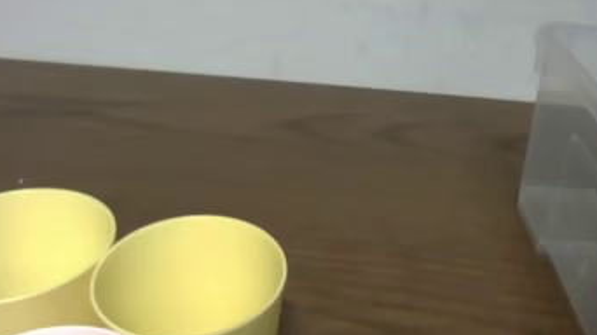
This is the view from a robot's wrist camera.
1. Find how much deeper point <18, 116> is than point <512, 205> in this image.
My estimate is 0.098m.
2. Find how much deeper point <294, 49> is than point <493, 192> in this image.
My estimate is 0.156m.
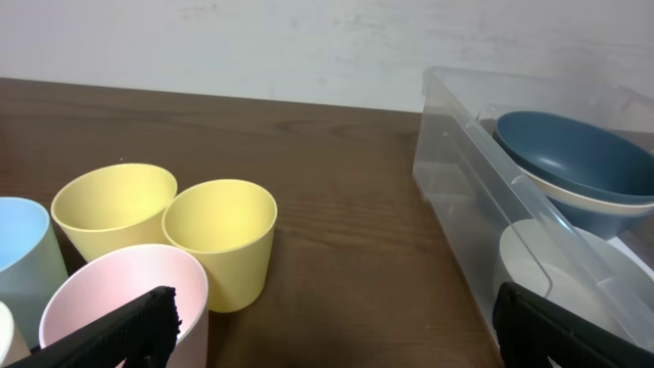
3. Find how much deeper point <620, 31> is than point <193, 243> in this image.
My estimate is 0.289m.
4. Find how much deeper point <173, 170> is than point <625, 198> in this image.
My estimate is 0.122m.
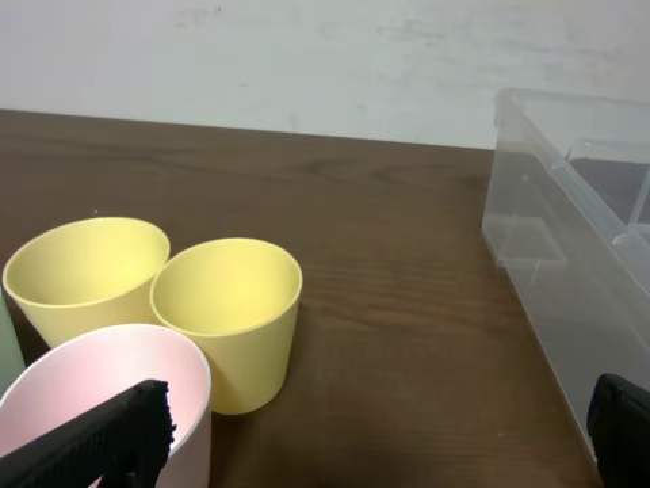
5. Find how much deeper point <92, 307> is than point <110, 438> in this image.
My estimate is 0.145m.
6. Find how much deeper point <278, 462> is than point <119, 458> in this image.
My estimate is 0.165m.
